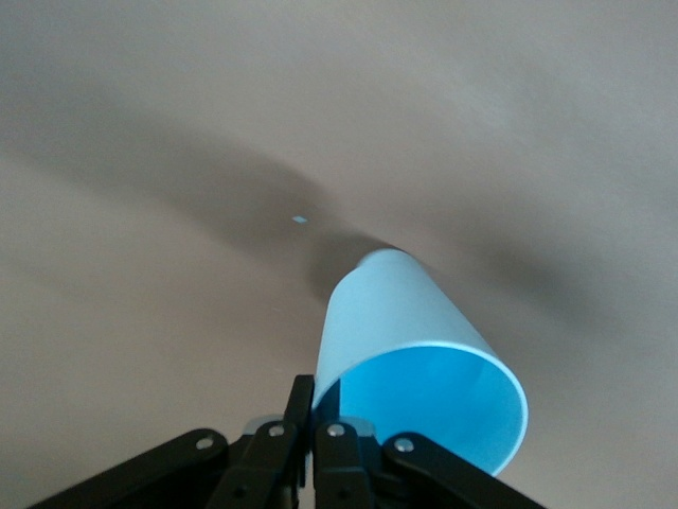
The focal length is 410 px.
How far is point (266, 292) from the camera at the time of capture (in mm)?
358

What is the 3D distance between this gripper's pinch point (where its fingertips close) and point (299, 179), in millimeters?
197

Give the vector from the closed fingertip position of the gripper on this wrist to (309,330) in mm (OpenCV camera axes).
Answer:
(-19, 3, 212)

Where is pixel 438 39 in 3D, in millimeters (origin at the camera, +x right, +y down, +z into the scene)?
(65, -148, 276)

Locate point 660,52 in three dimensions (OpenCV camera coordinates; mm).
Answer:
(218, -141, 280)

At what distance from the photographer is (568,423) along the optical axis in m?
0.426

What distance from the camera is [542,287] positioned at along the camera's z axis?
357 millimetres

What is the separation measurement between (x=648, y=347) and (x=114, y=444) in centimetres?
54.9

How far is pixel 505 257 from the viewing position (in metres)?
0.345

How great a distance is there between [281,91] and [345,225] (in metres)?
0.111

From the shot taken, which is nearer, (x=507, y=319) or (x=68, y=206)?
(x=68, y=206)

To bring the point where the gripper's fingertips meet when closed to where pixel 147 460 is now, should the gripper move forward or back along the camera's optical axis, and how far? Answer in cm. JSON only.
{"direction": "back", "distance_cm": 6.2}

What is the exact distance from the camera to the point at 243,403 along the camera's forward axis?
0.413 metres

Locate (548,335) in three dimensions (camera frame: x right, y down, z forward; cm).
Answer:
(19.1, 7.1, 37.9)

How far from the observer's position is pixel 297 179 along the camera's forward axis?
0.316 meters

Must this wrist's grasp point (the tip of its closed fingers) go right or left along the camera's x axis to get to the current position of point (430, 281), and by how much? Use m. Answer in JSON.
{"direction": "right", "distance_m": 0.057}

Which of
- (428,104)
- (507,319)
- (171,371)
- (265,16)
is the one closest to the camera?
(265,16)

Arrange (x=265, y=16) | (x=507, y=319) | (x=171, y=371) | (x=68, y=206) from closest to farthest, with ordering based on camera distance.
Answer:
(x=265, y=16) → (x=68, y=206) → (x=507, y=319) → (x=171, y=371)

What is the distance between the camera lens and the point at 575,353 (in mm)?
388

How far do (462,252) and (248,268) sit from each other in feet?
0.592

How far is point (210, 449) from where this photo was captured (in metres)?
0.108

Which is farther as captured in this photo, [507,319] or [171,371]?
[171,371]

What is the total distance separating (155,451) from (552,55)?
32.2cm

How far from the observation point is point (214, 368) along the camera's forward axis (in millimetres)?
394

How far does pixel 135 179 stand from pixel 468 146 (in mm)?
256

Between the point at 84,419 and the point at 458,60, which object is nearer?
the point at 458,60

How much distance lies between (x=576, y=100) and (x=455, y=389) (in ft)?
0.769
